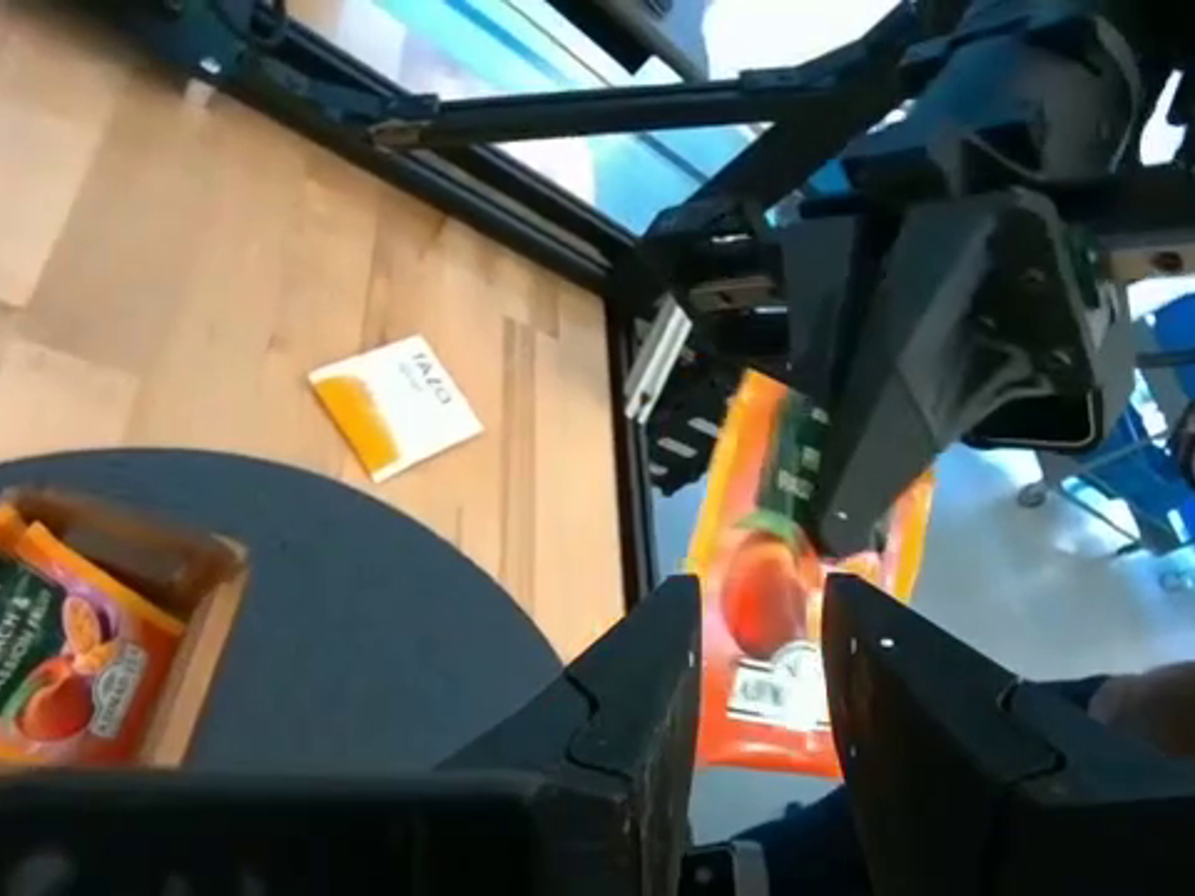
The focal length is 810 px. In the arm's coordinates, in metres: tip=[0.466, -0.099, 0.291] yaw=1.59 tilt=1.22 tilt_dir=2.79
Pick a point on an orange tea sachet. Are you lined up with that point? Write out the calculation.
Orange tea sachet: at (23, 680)
Spot straight below the gripper: below the picture
Offset right in the picture ≈ -0.057 m
Offset up in the picture ≈ 0.057 m
Picture right, in the arm's axes = (cos(yaw), sin(yaw)) = (cos(1.59), sin(1.59)) = (-0.019, 1.000)
Picture up, in the arm's axes = (-sin(yaw), cos(yaw)) = (-1.000, -0.019)
Move = offset right * picture right + offset up * picture up = -0.057 * (-0.019, 1.000) + 0.057 * (-1.000, -0.019) = (-0.056, -0.058) m
New position = tip + move = (0.466, -0.099) + (-0.056, -0.058) = (0.410, -0.157) m
Length of the move = sqrt((-0.056)^2 + (-0.058)^2) = 0.081 m
Lined up (within 0.02 m)? 0.081 >= 0.02, so no
